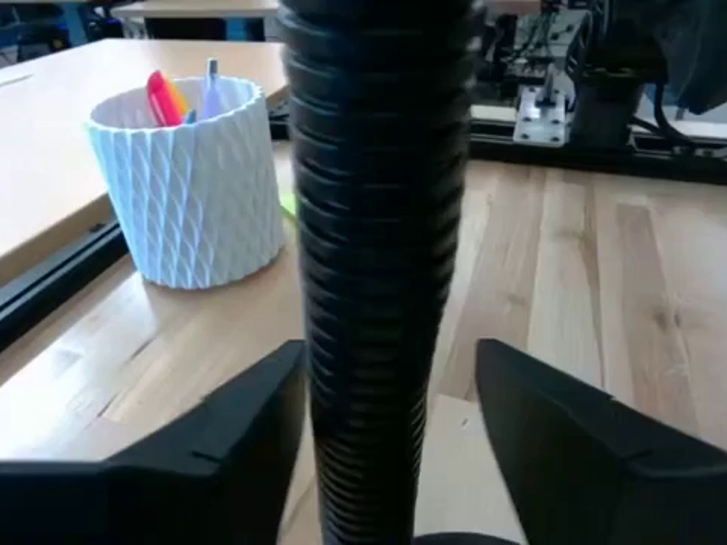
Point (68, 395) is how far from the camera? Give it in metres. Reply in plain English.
Point (68, 395) sits 0.278 m from the camera.

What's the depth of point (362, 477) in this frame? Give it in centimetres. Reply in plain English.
From the lens, point (362, 477) is about 8.8 cm away.

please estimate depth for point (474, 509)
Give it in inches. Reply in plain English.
The depth of point (474, 509) is 8.6 in.

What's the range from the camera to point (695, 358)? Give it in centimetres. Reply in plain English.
Seen from the camera, point (695, 358) lies at a depth of 29.0 cm.

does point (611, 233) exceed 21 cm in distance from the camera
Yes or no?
Yes

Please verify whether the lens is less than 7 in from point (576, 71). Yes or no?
No

